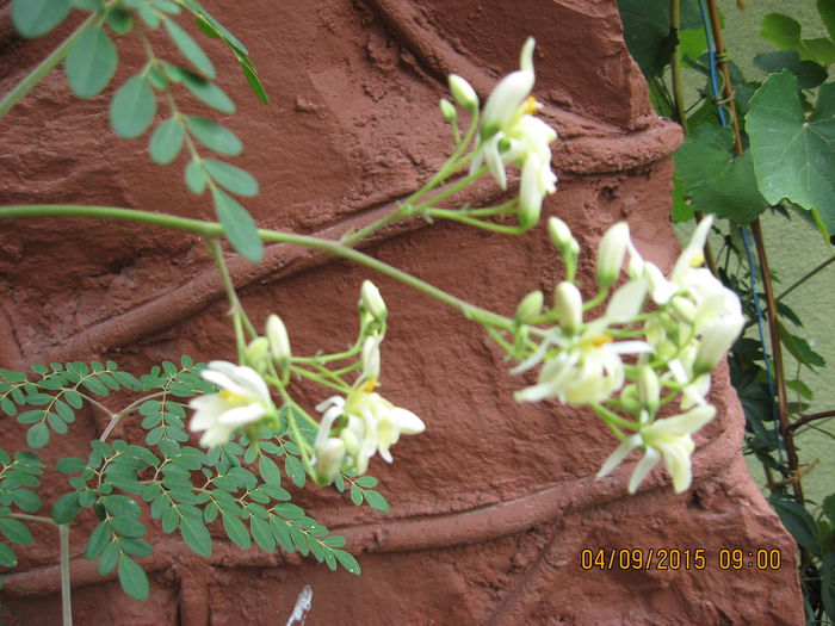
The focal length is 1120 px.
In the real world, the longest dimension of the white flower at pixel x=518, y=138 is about 4.4 cm.
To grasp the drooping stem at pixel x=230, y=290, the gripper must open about 0.2 cm.
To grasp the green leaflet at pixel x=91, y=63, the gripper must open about 1.1 cm.
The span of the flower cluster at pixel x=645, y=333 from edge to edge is 6.1 cm.
